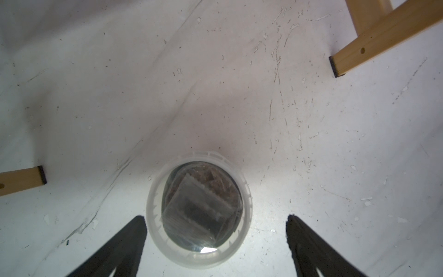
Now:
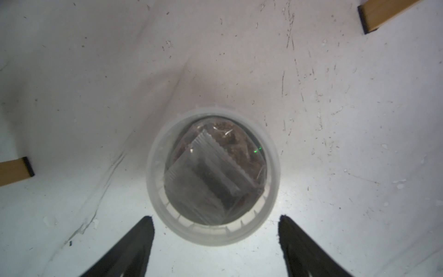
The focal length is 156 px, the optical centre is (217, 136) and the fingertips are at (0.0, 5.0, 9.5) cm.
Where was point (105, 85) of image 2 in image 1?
[121, 99]
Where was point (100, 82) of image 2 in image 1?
[117, 97]
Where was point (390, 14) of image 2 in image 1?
[354, 64]
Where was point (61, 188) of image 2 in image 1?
[67, 189]
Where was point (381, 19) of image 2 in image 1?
[347, 67]
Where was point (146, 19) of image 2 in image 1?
[162, 50]
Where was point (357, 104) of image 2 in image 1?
[330, 131]
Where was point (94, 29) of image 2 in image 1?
[118, 53]
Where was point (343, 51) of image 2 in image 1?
[318, 88]
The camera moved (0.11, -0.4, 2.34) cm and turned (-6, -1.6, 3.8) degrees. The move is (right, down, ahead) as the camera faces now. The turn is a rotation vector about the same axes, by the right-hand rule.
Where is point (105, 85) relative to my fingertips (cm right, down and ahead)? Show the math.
Same point in image 1: (121, 99)
Lens distortion: small
Corrected for the turn = (121, 99) rotated by (6, 1.6, -3.8) degrees = (121, 89)
Disparity in x = 121 - 105 = 16 px
Pixels from centre = 121 - 217 = -96 px
Depth = (focal length * move right - pixels from centre * move ahead) / disparity = (156 * 0.11 - (-96) * 2.34) / 16 = (17.16 - (-224.64)) / 16 = 241.8 / 16 = 15.1 cm
Right of the camera ~ -10.9 cm
Down from the camera ~ -4.7 cm
From the fingertips = (right, down, depth) - fingertips = (-10.9, -4.7, 15.1) - (0.0, 5.0, 9.5) = (-10.9, -9.7, 5.6) cm
Would the fingertips close on that exact spot? no
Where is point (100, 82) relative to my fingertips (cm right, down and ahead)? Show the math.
Same point in image 1: (117, 97)
Lens distortion: small
Corrected for the turn = (117, 97) rotated by (6, 1.6, -3.8) degrees = (117, 87)
Disparity in x = 117 - 100 = 17 px
Pixels from centre = 117 - 217 = -100 px
Depth = (focal length * move right - pixels from centre * move ahead) / disparity = (156 * 0.11 - (-100) * 2.34) / 17 = (17.16 - (-234)) / 17 = 251.16 / 17 = 14.8 cm
Right of the camera ~ -11.2 cm
Down from the camera ~ -4.8 cm
From the fingertips = (right, down, depth) - fingertips = (-11.2, -4.8, 14.8) - (0.0, 5.0, 9.5) = (-11.2, -9.8, 5.3) cm
Would the fingertips close on that exact spot? no
